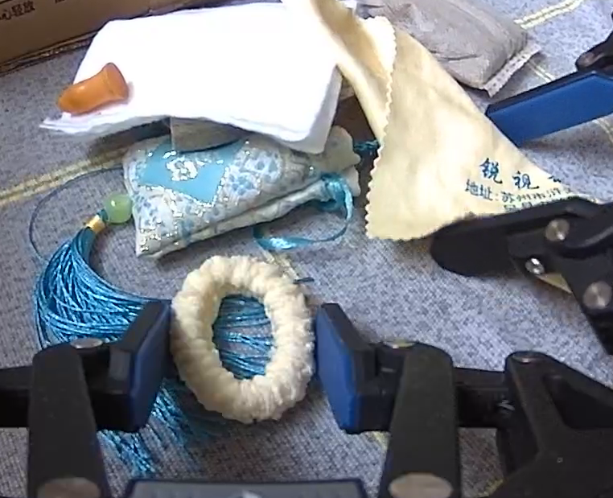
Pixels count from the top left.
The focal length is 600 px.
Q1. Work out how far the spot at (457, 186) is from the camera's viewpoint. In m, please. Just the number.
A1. 0.188

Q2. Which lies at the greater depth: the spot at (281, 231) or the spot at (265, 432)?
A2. spot at (281, 231)

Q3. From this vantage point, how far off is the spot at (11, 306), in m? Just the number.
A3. 0.168

